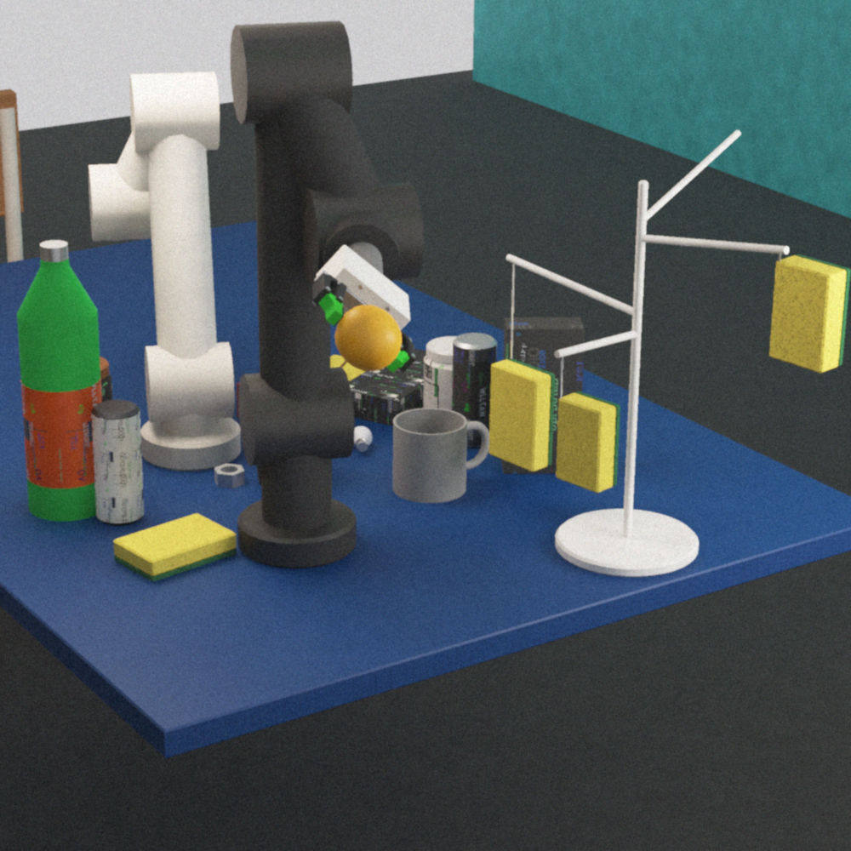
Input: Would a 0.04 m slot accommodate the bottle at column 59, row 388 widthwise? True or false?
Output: False.
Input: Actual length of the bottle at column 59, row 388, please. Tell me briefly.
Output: Estimated 0.32 m.
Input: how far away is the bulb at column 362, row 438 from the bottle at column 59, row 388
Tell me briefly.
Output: About 0.41 m apart.
